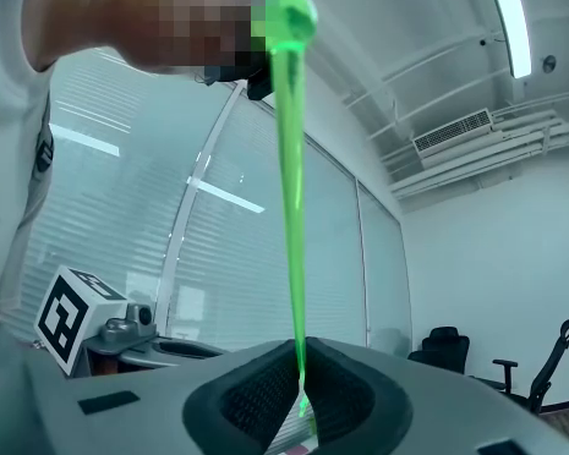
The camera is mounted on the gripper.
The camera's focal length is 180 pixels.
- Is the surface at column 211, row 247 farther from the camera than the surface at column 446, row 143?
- No
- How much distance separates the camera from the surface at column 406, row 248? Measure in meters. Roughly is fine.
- Looking through the camera, the surface at column 406, row 248 is about 1.9 meters away.
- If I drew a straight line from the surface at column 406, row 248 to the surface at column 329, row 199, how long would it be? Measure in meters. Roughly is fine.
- The distance separating the surface at column 406, row 248 and the surface at column 329, row 199 is roughly 1.5 meters.
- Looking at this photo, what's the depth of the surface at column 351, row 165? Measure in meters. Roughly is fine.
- The depth at the surface at column 351, row 165 is 1.5 meters.
